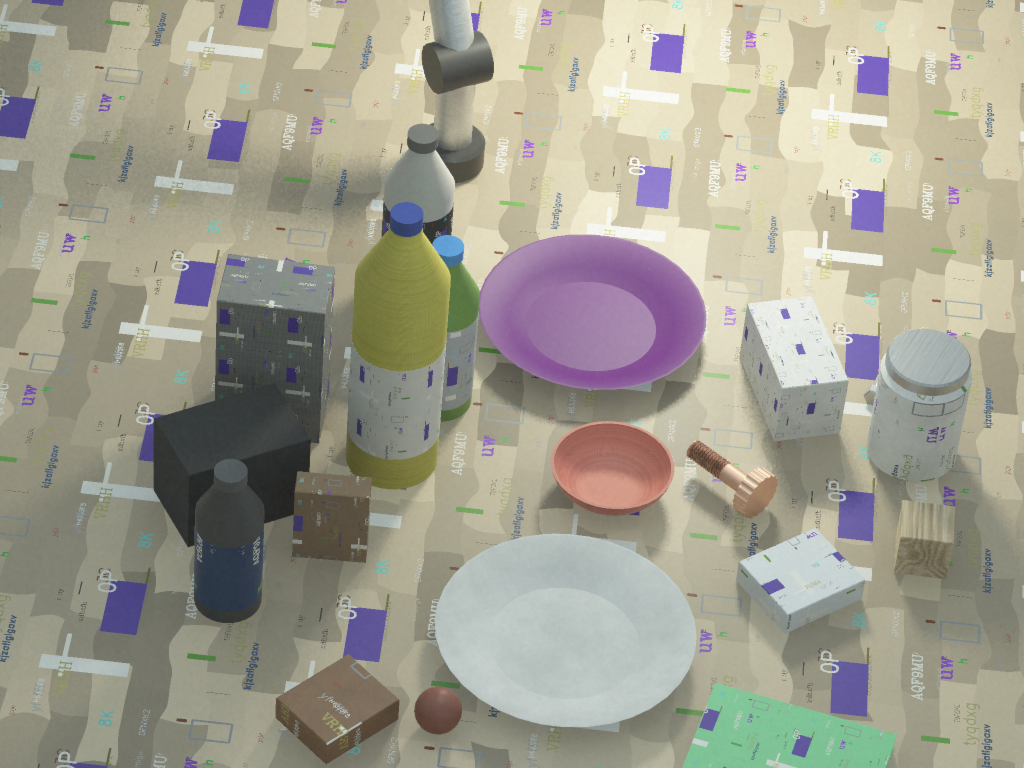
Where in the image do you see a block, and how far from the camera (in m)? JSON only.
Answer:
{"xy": [924, 539], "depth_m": 3.682}

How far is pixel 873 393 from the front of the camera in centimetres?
386.8

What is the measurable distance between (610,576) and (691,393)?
0.28 meters

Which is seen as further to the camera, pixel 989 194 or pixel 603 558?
pixel 989 194

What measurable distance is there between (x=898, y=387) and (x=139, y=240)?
2.609ft

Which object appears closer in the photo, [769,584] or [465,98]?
[769,584]

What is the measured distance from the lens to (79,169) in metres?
4.06

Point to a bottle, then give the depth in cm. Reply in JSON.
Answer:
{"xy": [228, 546], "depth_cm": 354.5}

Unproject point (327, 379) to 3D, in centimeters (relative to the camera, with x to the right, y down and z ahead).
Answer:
(-17.7, -0.4, 379.4)

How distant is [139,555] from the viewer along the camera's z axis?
12.038 feet

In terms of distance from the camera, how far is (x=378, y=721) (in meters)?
3.52

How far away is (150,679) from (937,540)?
2.435ft

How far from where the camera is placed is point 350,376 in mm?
3700

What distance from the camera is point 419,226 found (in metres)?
3.57

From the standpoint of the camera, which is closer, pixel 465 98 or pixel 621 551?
pixel 621 551

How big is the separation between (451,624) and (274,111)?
0.76 metres

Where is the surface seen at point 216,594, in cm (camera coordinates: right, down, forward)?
(-26.8, 19.1, 359.1)

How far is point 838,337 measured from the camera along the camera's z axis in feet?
12.95

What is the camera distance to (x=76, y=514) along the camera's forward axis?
3702 millimetres
